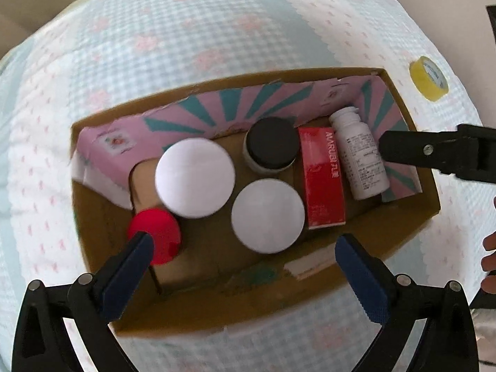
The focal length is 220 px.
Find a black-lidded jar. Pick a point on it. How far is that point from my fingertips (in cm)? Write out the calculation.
Where the fingertips would meet: pixel (246, 230), depth ≈ 13.1 cm
Black-lidded jar: pixel (272, 144), depth ≈ 20.9 cm
Ahead = object depth − fingertip depth = 20.9 − 13.1 = 7.8 cm
Right of the fingertips ≈ 2.5 cm
Down from the fingertips ≈ -6.3 cm
Total distance = √(ahead² + right² + down²) = √(7.8² + 2.5² + (-6.3)²) = 10.3 cm
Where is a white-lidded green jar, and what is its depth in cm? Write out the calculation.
Location: (268, 216)
Edges: (241, 242), (294, 189)
Apparent span = √((294 − 241)² + (242 − 189)²) = 75 px
True span ≈ 7.0 cm
Distance from the camera = focal length × true span / apparent span = 220 × 7.0 / 75 = 20.5 cm
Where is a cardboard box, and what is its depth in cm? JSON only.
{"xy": [417, 228], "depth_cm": 15.1}
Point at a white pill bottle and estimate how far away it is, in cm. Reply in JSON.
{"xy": [363, 158], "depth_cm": 22.1}
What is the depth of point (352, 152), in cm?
22.7
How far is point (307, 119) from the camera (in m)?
0.249
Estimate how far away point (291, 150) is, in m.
0.210
